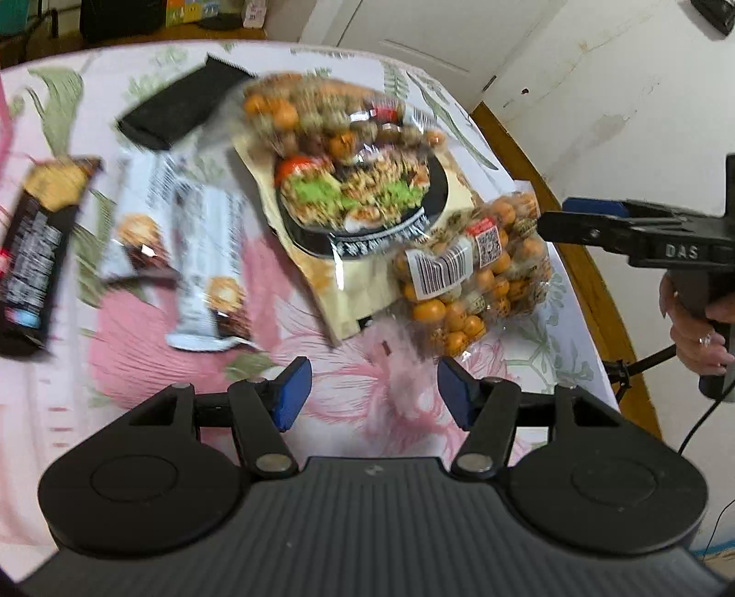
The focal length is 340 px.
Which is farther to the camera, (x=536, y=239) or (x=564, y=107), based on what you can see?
(x=564, y=107)

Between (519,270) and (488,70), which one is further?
(488,70)

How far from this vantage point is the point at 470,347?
0.230 meters

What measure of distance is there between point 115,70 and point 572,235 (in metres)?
0.400

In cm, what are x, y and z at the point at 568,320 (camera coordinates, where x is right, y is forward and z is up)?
(19.4, 29.8, -3.6)

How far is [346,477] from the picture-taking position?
56 mm

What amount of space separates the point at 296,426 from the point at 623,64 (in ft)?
5.375

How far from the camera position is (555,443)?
61 millimetres

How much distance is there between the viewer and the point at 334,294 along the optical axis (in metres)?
0.176

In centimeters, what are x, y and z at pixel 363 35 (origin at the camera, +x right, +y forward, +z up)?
(-2.8, 100.9, 90.9)

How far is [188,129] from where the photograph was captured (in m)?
0.204

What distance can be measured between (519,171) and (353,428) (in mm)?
1599

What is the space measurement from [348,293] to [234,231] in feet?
0.229

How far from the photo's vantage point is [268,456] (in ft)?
0.208

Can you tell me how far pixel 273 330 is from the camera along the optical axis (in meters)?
0.175

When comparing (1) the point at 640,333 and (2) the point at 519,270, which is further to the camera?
(1) the point at 640,333

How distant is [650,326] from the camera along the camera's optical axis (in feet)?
3.460

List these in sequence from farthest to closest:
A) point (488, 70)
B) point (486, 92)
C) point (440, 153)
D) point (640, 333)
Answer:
point (486, 92) > point (488, 70) > point (640, 333) > point (440, 153)

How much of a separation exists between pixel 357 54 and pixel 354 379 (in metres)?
0.419

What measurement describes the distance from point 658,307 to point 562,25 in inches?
51.48

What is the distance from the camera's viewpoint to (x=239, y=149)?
7.35 inches

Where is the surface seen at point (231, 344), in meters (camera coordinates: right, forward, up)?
(-0.068, 0.155, -0.029)

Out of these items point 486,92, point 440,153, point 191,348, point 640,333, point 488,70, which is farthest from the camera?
point 486,92
